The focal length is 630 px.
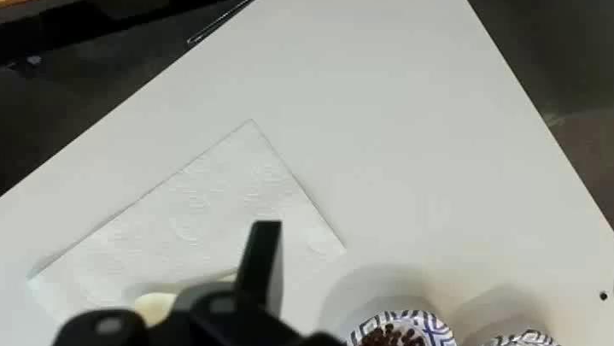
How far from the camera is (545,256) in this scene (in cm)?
75.2

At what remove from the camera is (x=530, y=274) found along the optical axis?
2.469ft

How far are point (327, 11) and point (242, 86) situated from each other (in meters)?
0.117

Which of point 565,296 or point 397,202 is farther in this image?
point 565,296

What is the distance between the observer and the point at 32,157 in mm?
1359

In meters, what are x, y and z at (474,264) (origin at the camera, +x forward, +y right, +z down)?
(0.734, 0.199, 0.109)

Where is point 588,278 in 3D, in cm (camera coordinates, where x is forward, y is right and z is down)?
(77.1, 35.4, 13.2)

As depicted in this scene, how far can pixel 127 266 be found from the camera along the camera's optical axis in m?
0.656

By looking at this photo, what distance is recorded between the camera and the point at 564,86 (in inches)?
39.98

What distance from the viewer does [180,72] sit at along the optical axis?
636mm

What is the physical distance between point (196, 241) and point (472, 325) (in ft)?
1.137

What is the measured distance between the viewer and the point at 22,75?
132.8 centimetres

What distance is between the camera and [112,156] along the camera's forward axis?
0.637m

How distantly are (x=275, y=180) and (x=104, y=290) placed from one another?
210mm

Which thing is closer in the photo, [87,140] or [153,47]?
[87,140]

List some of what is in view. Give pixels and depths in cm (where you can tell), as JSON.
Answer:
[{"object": "white spoon", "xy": [154, 307]}, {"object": "worktop", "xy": [437, 120], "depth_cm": 69.4}, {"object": "paper towel", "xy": [190, 214], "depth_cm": 65.9}]

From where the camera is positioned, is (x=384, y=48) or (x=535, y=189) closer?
(x=384, y=48)

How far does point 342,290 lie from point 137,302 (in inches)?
8.74
